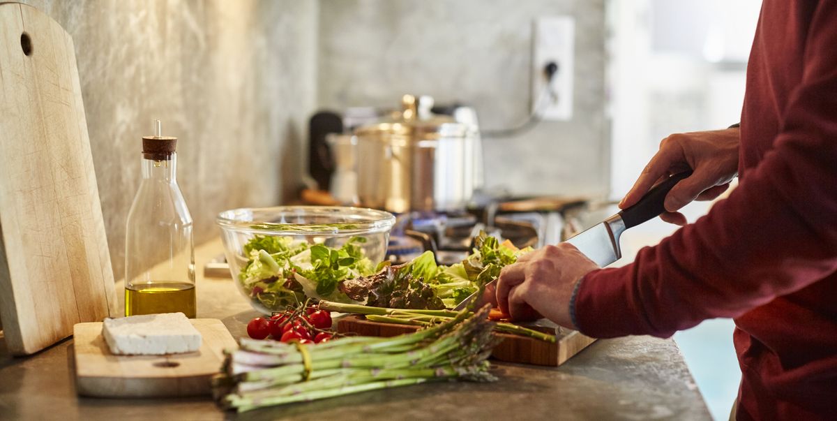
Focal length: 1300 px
[request] Determine the distance from the olive oil bottle at column 158, row 237 to the bunch of asparagus at column 353, row 364. Reply in plain English.
[reply] 0.35 m
[request] For this photo, is the bunch of asparagus at column 353, row 364 or the glass mixing bowl closer to the camera? Reply in plain English.
[reply] The bunch of asparagus sits closer.
[request] Tell me whether the olive oil bottle is closer to the camera than the stainless steel pot at column 417, row 160. Return a boolean.
[reply] True
[request] Which lies at the greater depth: the chef's knife or the surface at column 819, row 240? Reply in plain English.
[reply] The chef's knife is farther.
[request] So which is further, the surface at column 693, row 258 or the surface at column 57, row 183? Reply in plain English.
[reply] My answer is the surface at column 57, row 183.
